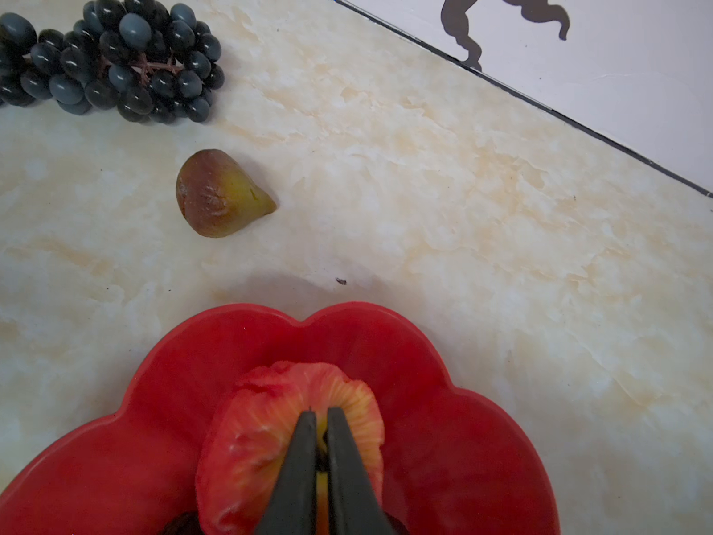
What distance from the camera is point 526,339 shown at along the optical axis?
0.844ft

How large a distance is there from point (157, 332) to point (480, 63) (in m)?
0.45

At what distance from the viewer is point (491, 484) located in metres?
0.17

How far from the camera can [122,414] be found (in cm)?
12.1

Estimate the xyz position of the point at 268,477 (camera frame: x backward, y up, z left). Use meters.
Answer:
(-0.092, -0.060, 0.028)

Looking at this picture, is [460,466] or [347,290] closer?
[460,466]

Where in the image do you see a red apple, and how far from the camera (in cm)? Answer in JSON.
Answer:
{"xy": [275, 436], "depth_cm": 9.5}

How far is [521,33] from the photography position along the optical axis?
357 millimetres

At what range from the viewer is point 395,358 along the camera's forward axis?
0.573 ft

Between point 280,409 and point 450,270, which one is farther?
point 450,270

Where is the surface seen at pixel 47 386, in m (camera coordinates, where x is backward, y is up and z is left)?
(-0.150, -0.063, 0.173)

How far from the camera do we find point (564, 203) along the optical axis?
1.068 ft

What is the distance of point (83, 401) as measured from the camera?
154 mm

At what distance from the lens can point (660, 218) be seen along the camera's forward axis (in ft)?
1.18

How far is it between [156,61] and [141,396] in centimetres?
21.3

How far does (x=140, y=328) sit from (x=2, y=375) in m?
0.07

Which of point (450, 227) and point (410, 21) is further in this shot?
point (410, 21)

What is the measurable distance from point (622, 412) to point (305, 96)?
0.36 m
